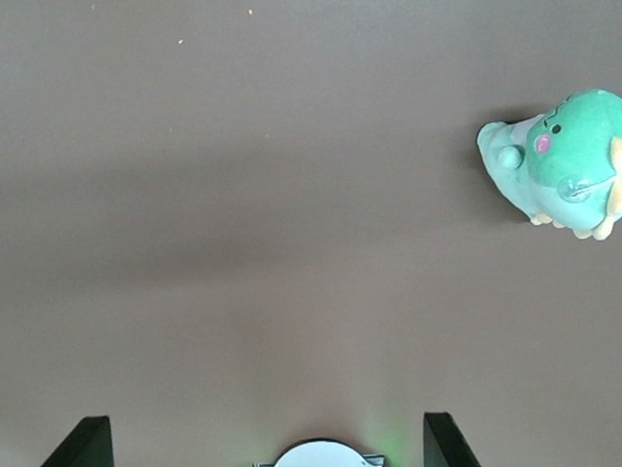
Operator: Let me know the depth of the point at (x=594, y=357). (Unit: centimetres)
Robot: Around 70.6 centimetres.
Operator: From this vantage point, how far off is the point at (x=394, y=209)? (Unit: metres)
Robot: Around 0.635 metres.
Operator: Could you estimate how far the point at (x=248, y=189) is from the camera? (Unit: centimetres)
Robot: Around 62.4 centimetres.
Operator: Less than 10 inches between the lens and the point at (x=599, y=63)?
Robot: No.
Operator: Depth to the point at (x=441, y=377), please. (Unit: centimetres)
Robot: Around 71.3 centimetres.
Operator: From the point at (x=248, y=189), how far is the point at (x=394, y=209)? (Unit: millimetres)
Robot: Around 176 millimetres.
